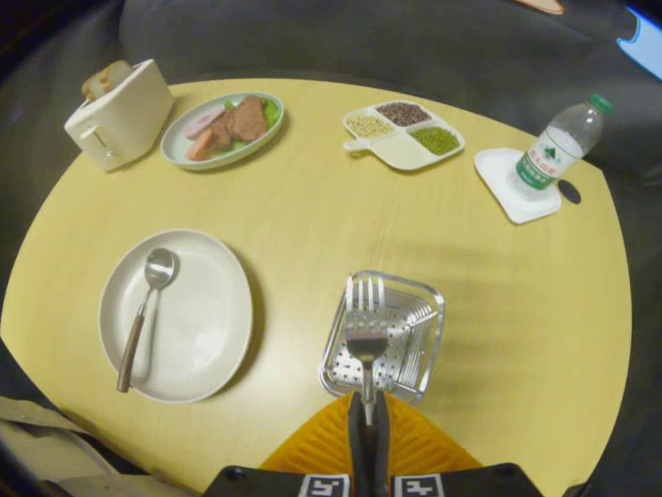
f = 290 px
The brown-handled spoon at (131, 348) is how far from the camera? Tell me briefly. From the viewpoint of this photo, the brown-handled spoon at (131, 348) is 24.8 cm away.
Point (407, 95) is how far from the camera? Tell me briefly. From the viewpoint of this photo, point (407, 95) is 50.1 cm away.
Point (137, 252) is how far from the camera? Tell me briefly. From the viewpoint of this photo, point (137, 252) is 30.9 cm away.
